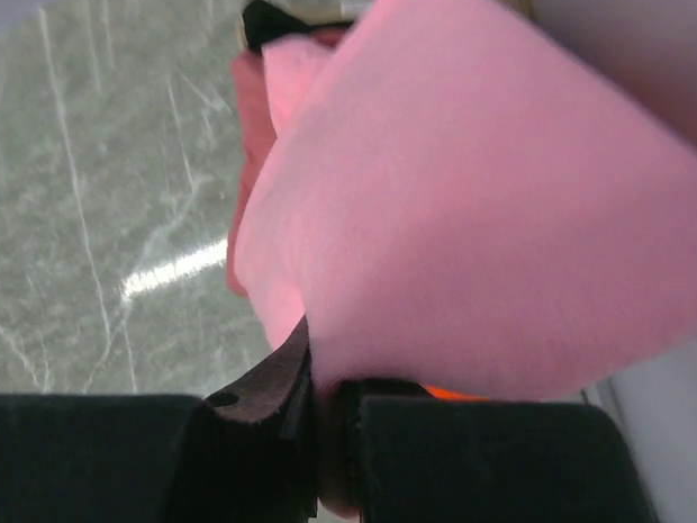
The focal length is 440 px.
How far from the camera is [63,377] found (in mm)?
454

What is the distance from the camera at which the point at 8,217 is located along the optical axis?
433 millimetres

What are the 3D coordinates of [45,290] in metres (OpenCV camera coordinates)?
(-0.303, 0.029, 0.441)

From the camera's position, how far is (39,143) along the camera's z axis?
16.34 inches

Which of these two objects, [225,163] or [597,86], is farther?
[225,163]

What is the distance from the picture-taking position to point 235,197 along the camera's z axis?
394 mm

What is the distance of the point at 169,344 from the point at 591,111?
0.399m

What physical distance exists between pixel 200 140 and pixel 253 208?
20.6 centimetres

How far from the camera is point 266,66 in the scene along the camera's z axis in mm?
290

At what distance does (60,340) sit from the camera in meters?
0.448

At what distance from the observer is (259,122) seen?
310 millimetres

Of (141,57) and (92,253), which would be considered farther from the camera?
(92,253)

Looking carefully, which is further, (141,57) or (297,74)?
(141,57)

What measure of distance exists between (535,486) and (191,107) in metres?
0.416

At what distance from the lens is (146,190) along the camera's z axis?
0.407 meters

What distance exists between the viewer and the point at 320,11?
0.336 metres

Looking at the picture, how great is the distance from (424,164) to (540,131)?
0.151 feet

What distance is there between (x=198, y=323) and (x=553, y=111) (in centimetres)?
35.5

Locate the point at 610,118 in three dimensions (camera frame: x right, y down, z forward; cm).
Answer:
(10.1, -5.5, 16.7)

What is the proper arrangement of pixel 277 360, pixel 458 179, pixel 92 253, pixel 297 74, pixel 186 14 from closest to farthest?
pixel 277 360
pixel 458 179
pixel 297 74
pixel 186 14
pixel 92 253

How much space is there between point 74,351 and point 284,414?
47.2 cm

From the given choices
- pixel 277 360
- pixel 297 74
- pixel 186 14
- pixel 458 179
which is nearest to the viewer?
pixel 277 360

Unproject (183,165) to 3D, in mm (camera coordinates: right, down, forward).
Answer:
(-148, -86, 397)
